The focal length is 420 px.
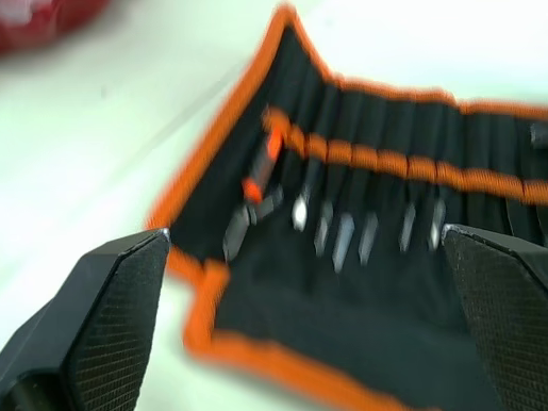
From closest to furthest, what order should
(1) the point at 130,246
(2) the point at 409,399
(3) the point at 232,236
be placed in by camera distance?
1. (1) the point at 130,246
2. (2) the point at 409,399
3. (3) the point at 232,236

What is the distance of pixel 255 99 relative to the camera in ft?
0.76

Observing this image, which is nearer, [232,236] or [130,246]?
[130,246]

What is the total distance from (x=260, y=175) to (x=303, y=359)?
9.1 cm

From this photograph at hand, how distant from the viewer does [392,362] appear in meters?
0.15

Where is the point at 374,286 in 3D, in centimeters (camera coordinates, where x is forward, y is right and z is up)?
(18.4, 4.3, -3.5)

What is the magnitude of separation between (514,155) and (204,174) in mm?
167

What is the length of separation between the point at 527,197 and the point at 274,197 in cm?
13.0

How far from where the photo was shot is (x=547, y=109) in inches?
9.05

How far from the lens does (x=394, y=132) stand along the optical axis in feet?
0.77

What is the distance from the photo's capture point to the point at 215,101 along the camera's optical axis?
23.7 cm

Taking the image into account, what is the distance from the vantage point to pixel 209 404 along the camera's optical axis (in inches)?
5.74

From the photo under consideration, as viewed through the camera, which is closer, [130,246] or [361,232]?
[130,246]

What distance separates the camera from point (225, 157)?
0.697 ft

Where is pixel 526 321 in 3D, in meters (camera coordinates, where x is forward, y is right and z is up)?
(0.071, 0.043, -0.020)

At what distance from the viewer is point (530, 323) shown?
70 millimetres

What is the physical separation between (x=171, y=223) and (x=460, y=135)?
16.5 cm

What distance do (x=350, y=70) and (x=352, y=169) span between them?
0.218 ft

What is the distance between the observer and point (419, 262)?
0.625ft

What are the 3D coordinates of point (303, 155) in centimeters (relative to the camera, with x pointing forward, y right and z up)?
(22.5, 1.6, 2.7)

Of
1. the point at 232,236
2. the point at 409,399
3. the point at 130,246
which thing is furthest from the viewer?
the point at 232,236

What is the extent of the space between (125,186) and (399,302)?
0.456 feet
